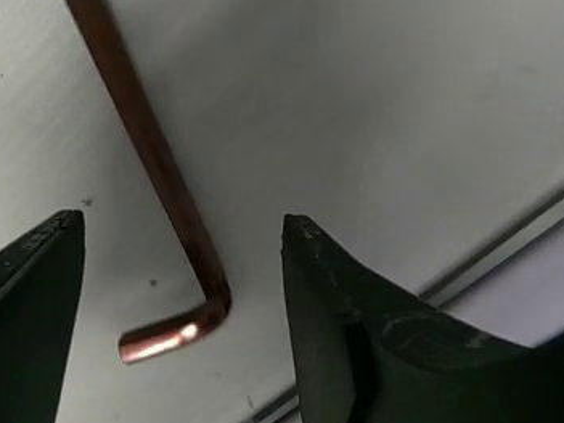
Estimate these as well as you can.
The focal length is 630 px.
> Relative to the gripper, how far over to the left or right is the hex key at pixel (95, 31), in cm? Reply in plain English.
To line the gripper up with the hex key at pixel (95, 31), it needs to move 2.1 centimetres left.
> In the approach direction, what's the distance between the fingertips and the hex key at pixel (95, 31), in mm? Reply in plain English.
Moving straight along its axis, the tool tip reaches the level of the hex key at pixel (95, 31) after 39 millimetres.
